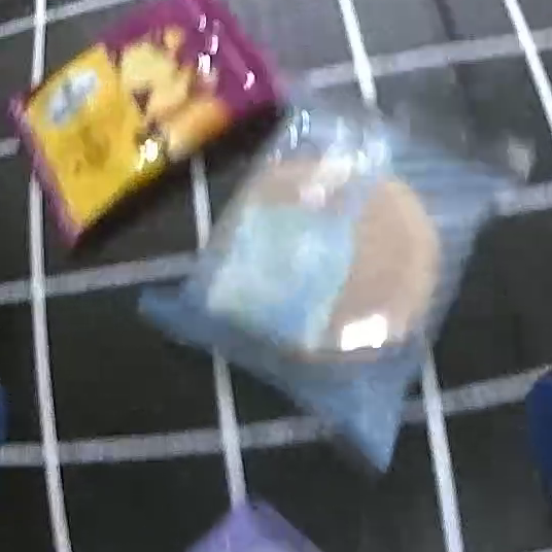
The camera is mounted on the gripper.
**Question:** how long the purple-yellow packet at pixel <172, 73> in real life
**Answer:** 74 millimeters

